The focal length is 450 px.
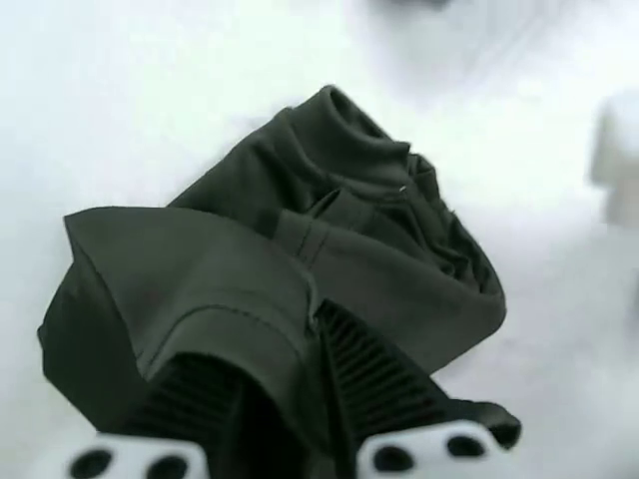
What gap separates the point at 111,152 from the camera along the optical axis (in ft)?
0.595

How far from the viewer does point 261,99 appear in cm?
17.4

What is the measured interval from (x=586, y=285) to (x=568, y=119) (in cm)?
6.6

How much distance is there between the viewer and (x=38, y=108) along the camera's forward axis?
17.9 centimetres

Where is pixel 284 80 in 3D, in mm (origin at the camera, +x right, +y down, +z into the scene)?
(-9, -58, 172)

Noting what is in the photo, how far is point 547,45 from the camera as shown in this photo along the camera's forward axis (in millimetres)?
165

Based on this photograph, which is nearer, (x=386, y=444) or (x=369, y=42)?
(x=386, y=444)

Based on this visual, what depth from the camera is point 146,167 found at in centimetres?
18.2

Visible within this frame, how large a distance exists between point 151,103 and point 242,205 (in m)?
0.054

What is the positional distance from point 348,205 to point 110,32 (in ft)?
0.364

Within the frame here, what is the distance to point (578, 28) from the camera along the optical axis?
163 millimetres

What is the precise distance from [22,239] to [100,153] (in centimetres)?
5.2

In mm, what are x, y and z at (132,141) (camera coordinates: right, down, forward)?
(-70, -37, 180)

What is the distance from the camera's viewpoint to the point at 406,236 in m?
0.170

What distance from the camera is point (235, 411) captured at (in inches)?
3.45

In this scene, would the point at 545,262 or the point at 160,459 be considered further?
the point at 545,262

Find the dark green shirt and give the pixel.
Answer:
[389, 240]
